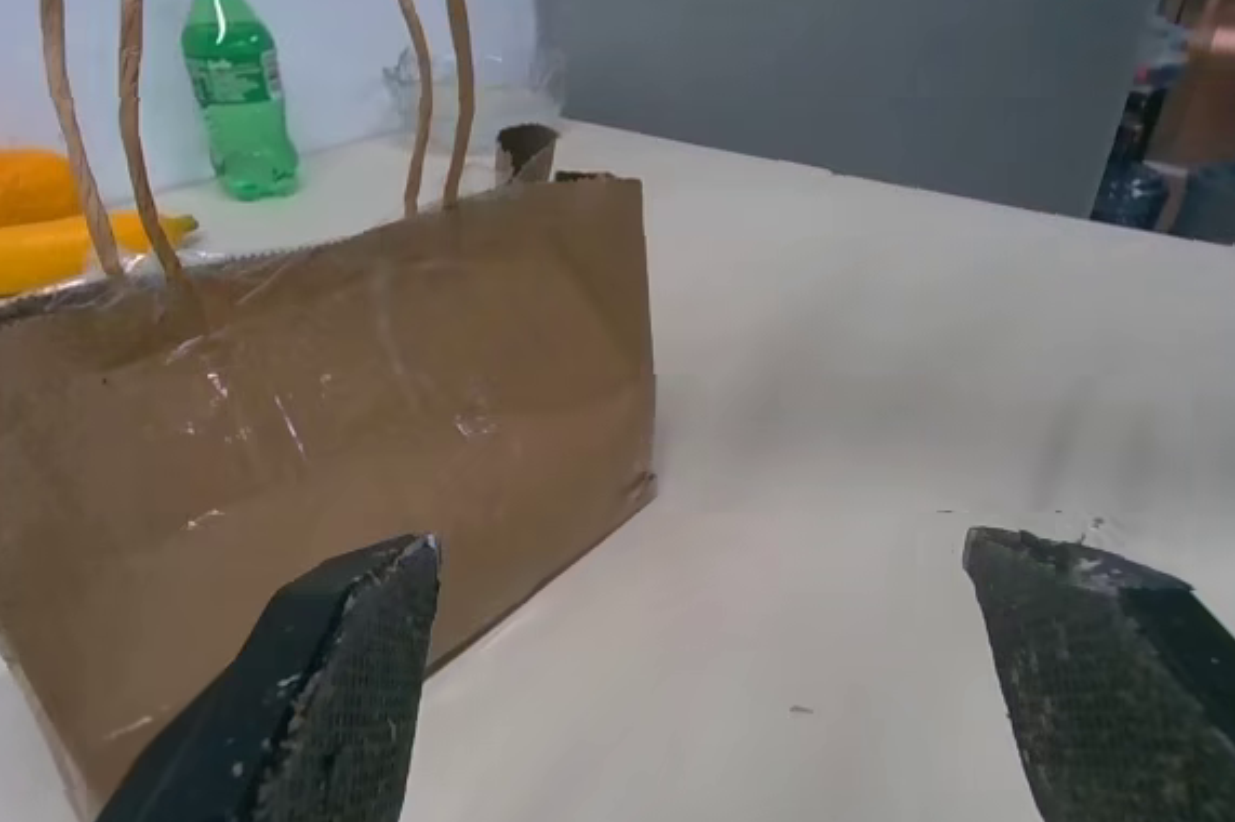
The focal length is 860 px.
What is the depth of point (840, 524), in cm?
31.9
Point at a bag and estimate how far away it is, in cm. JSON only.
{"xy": [176, 440], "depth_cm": 19.8}
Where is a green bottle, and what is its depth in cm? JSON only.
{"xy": [230, 46], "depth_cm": 57.7}
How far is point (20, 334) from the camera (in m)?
0.173
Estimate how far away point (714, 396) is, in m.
0.394
